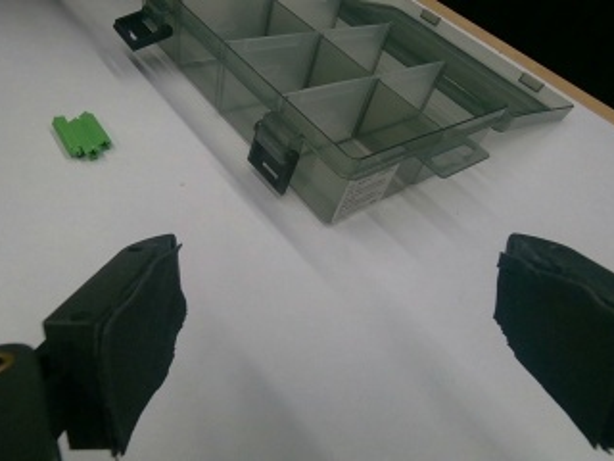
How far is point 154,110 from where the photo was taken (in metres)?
0.224

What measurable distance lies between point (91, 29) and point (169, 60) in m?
0.056

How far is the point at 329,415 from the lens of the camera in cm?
14.1

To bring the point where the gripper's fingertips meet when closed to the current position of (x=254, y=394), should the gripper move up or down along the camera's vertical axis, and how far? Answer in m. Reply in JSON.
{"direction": "down", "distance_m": 0.048}

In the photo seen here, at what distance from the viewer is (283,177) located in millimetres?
191

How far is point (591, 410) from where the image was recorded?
6.8 centimetres

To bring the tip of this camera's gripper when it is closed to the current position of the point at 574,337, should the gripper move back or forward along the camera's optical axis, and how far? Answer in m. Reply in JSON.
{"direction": "back", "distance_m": 0.042}

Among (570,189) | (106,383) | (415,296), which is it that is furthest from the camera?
(570,189)

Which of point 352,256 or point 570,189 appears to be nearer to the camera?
point 352,256

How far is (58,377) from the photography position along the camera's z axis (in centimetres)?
6.3

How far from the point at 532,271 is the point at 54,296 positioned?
0.482 ft

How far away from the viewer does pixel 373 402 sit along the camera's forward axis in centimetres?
14.7

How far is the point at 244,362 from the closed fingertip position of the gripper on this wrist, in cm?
5.9

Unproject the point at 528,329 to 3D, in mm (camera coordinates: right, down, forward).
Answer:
(43, 19, 82)

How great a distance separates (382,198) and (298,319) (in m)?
0.085

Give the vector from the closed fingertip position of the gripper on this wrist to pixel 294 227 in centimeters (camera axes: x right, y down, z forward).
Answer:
(-1.3, -0.8, 8.0)

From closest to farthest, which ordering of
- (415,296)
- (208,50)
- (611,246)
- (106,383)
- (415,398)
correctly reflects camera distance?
(106,383) < (415,398) < (415,296) < (208,50) < (611,246)

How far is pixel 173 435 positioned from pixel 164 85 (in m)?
0.191

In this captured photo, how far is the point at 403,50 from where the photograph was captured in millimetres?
276

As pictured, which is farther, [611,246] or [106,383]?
[611,246]

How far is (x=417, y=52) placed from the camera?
0.268 metres

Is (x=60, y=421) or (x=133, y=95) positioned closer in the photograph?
(x=60, y=421)

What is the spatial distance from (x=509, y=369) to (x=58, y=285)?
0.177 metres

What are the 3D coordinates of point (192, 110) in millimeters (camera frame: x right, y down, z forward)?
(-64, -67, 232)

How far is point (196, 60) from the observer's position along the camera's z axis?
0.230 meters

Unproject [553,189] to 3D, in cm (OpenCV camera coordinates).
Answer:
(15.9, -2.7, 27.0)

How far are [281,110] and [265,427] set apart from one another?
12.7 cm
